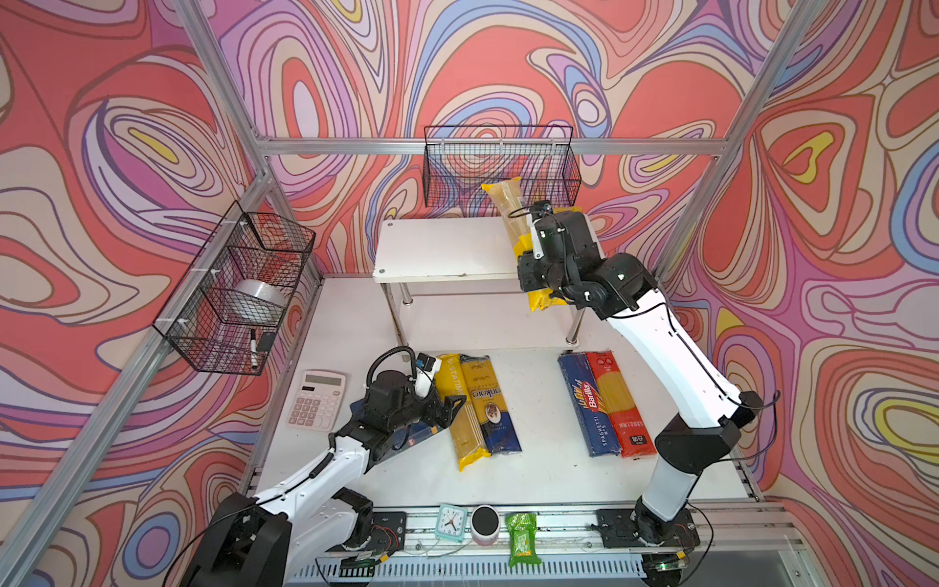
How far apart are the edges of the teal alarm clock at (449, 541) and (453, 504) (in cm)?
6.6
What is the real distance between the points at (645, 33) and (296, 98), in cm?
79.6
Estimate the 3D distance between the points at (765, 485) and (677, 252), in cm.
70.1
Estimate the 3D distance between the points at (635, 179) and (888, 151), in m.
0.512
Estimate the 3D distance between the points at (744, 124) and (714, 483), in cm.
85.9
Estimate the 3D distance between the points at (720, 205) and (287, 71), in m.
1.144
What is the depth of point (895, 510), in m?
0.570
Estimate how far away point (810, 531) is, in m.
0.725
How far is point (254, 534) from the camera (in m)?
0.448
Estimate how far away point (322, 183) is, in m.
1.010
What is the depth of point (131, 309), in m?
0.588
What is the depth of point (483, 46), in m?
0.787
